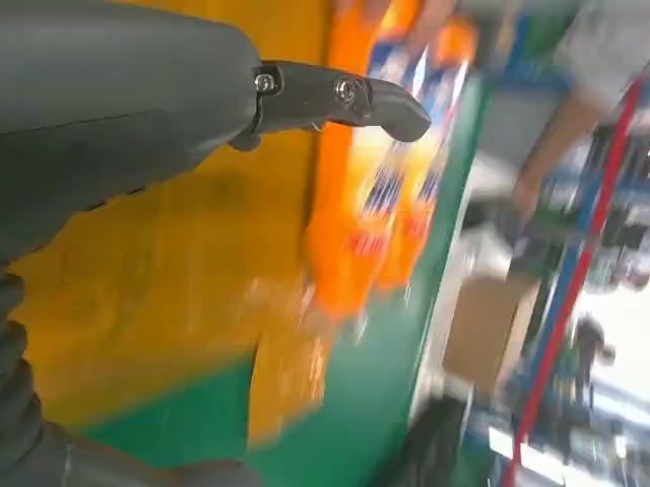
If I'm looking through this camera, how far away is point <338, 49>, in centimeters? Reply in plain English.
Point <338, 49> appears at a camera distance of 36.9 cm.
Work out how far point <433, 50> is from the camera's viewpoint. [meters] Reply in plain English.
The z-distance from the camera to point <433, 50> is 0.404 m.
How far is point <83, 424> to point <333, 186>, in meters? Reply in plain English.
Measured point to point, point <83, 424> and point <333, 186> are 0.252 m apart.
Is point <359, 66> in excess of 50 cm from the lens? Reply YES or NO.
NO
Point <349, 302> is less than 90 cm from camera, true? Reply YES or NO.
YES
